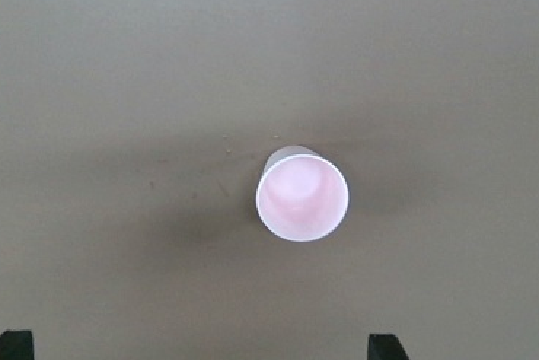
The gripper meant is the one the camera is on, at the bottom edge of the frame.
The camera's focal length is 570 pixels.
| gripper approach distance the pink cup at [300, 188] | 39 centimeters |
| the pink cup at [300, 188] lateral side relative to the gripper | Right |
